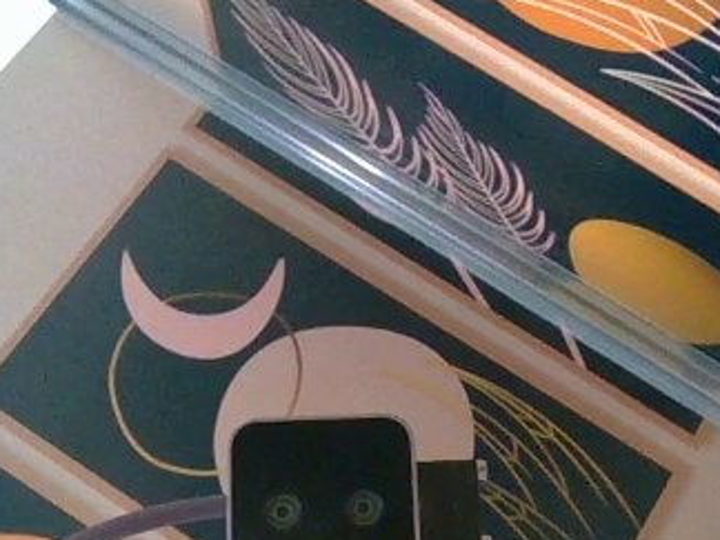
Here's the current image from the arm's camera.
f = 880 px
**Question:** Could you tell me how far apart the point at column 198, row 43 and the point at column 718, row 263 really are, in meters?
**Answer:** 0.567

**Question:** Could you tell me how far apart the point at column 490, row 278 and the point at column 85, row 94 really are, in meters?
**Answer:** 0.469

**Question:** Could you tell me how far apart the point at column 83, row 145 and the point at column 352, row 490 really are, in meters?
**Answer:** 0.830

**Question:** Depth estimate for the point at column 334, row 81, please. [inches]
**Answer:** 33.4

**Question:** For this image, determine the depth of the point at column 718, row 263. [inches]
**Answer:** 28.0

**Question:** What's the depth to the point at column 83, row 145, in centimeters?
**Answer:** 94.9

